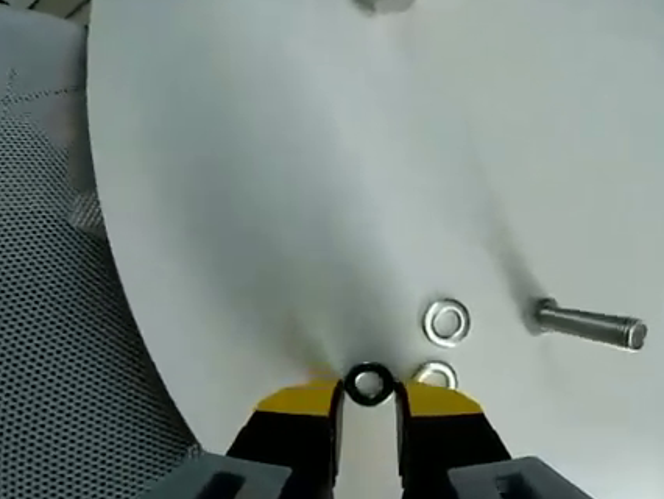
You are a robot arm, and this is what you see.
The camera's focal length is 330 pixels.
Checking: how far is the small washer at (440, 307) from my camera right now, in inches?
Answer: The estimated depth of the small washer at (440, 307) from the camera is 5.0 in.
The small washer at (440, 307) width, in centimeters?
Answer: A grasp on the small washer at (440, 307) requires a jaw opening of about 1.9 cm.
